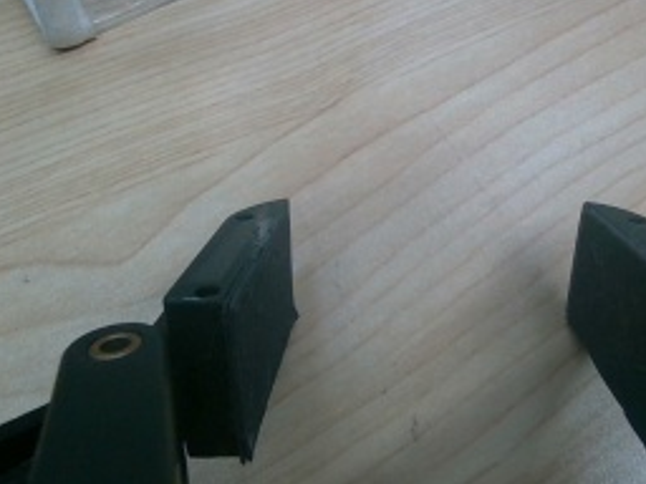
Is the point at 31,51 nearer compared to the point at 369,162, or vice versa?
the point at 369,162

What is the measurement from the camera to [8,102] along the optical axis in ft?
0.456

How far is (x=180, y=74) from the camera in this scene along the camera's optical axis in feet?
0.453

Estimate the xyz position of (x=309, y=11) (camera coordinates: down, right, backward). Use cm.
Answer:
(-6.0, -0.3, -14.3)

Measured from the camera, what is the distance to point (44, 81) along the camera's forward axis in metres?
0.141

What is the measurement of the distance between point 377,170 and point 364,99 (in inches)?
0.78

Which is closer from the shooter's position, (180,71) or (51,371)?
(51,371)

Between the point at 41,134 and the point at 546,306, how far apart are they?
119mm

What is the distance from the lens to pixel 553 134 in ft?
0.397

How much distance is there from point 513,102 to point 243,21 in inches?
2.84

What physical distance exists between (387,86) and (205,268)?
0.247 ft

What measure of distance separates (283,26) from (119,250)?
0.228 feet

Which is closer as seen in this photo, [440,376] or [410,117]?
[440,376]

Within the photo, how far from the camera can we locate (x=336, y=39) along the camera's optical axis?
0.138m

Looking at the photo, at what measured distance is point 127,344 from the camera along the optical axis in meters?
0.070

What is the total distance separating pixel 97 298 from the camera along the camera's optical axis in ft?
0.380

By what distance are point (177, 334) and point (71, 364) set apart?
12 millimetres

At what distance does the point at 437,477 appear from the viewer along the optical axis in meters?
0.095

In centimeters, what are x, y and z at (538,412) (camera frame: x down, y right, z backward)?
(3.1, 4.0, -9.8)

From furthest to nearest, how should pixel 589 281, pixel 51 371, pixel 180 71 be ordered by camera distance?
pixel 180 71 > pixel 51 371 > pixel 589 281

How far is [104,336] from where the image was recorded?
71 millimetres

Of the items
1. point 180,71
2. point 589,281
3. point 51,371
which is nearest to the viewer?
point 589,281

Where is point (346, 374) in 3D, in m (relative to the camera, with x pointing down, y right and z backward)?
(0.025, 0.005, -0.104)
